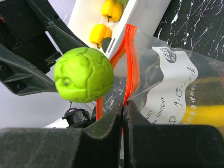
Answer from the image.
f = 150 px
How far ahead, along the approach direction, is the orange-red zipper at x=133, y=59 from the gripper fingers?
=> The orange-red zipper at x=133, y=59: 3.7 cm.
